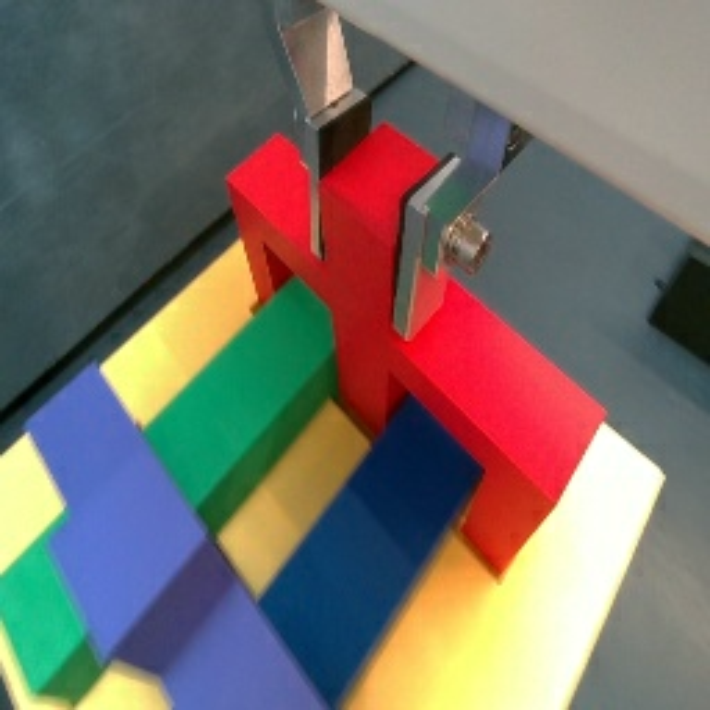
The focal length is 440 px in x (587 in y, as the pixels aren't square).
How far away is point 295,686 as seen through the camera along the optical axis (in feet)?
0.410

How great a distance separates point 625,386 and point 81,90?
38.5 centimetres

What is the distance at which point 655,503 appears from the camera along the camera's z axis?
0.241 metres

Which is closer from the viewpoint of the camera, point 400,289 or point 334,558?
point 400,289

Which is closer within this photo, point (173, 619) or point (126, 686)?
point (173, 619)

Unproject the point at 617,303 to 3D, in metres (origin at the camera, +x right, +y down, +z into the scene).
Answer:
(0.190, -0.029, 0.303)

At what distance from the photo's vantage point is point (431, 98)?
0.413 metres

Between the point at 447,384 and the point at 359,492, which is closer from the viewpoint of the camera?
the point at 447,384

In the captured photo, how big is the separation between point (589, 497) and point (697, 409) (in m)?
0.136

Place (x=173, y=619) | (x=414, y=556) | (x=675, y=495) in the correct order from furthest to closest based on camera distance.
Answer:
(x=675, y=495) > (x=414, y=556) > (x=173, y=619)

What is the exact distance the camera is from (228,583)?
0.442ft

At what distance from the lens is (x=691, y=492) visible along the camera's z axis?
0.244m

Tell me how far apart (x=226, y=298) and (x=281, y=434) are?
0.082 metres

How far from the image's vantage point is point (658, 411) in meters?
0.266

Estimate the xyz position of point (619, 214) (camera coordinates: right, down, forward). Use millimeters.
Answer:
(216, -85, 341)

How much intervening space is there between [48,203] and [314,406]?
0.216 meters

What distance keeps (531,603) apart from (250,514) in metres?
0.119

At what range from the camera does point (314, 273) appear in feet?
0.536

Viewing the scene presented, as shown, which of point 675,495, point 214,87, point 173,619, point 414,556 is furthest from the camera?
point 214,87

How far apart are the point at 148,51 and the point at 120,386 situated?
0.652ft

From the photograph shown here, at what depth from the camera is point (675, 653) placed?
210 millimetres

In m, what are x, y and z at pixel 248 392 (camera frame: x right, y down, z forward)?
(-0.042, 0.011, 0.184)

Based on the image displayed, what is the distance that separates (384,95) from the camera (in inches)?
16.45
